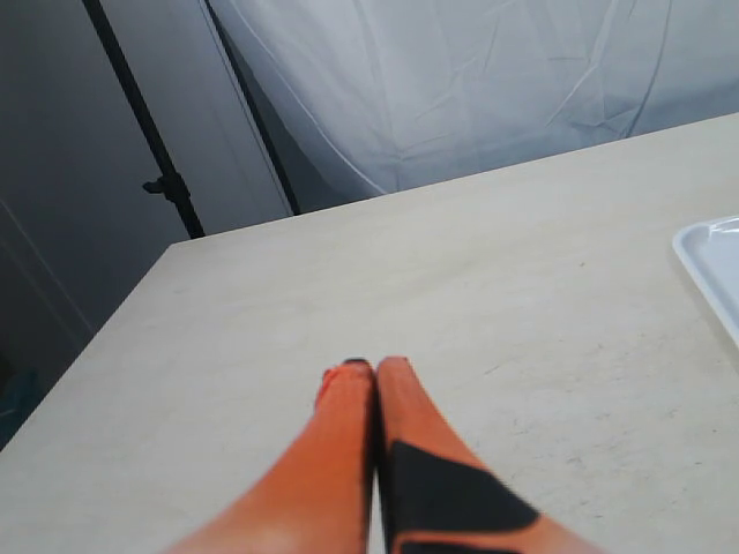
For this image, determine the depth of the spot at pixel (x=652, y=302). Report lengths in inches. 16.5
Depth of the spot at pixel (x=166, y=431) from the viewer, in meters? 0.447
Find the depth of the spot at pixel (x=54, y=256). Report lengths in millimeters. 1380
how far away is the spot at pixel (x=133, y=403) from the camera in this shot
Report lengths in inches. 19.4
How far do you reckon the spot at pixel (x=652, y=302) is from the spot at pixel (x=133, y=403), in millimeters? 427
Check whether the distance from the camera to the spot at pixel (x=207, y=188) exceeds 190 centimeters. no
